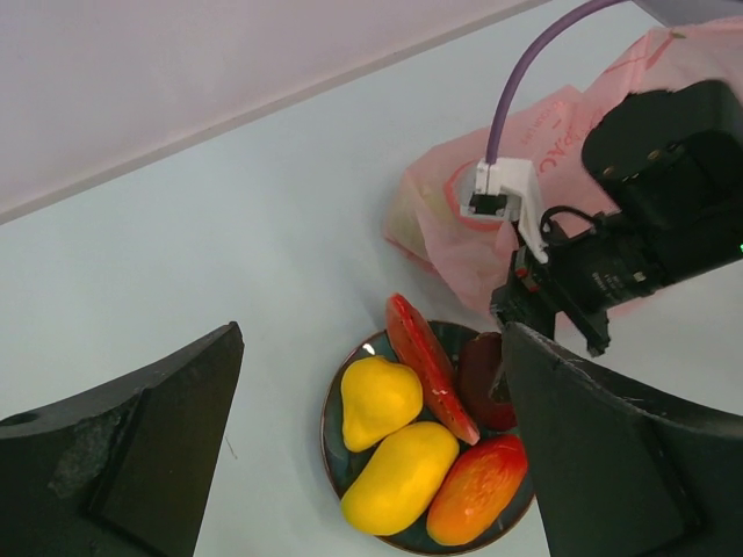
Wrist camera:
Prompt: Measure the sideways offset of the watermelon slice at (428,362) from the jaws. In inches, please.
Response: 2.0 inches right.

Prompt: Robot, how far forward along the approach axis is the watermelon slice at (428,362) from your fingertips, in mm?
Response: 121 millimetres more.

